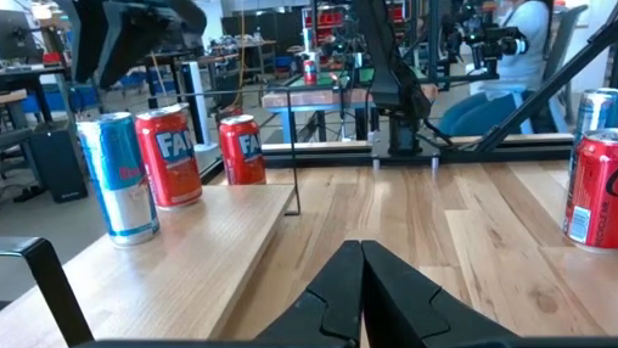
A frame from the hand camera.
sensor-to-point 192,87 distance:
424.6 centimetres.
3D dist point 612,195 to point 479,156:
34.6 centimetres.
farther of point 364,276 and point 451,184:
Point 451,184.
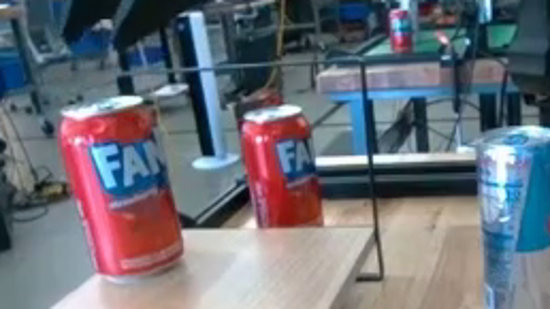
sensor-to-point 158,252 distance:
52.0 centimetres.
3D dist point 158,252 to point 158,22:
15.9 centimetres.
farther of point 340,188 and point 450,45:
Point 450,45.
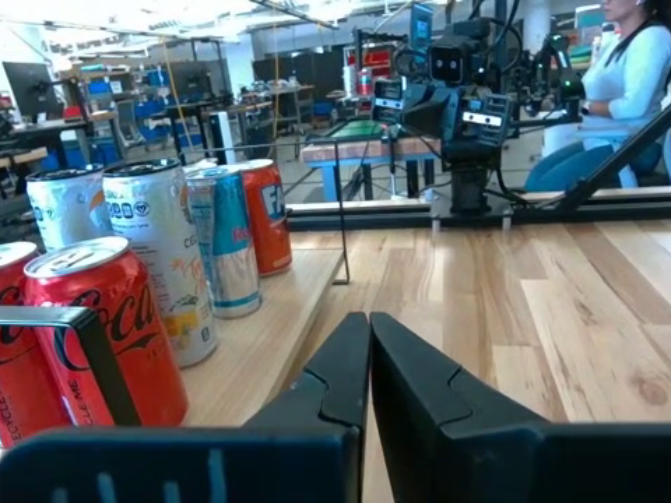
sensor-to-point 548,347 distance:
40.6 centimetres.
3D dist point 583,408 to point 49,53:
497.0 centimetres.
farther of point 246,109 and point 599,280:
Point 246,109.
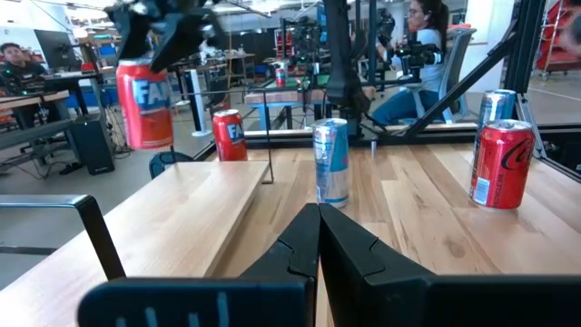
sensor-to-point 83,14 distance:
365.8 centimetres.
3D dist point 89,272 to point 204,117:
485.1 centimetres.
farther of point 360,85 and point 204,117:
Point 204,117.
